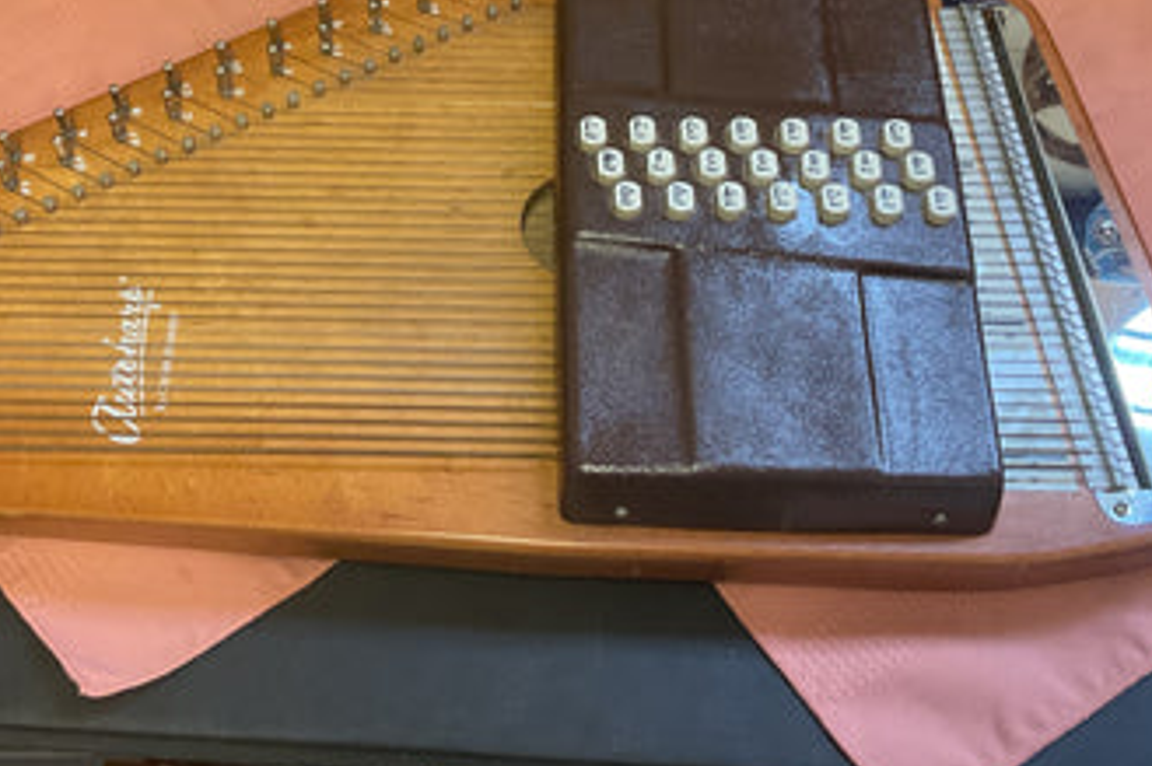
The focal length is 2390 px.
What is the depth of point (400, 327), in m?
0.986
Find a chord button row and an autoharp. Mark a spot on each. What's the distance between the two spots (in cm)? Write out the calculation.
Chord button row: pixel (775, 201), depth: about 97.5 cm
Autoharp: pixel (414, 320), depth: about 98.8 cm
Offset in the image plane: about 15.6 cm
Depth offset = 98.8 - 97.5 = 1.3 cm
Distance = sqrt(offset in the image plane^2 + depth offset^2) = sqrt(15.6^2 + 1.3^2) = 15.7 cm
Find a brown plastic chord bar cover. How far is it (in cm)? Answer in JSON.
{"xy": [765, 271], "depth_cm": 96.0}
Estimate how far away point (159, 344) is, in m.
0.984
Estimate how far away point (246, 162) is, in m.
1.044
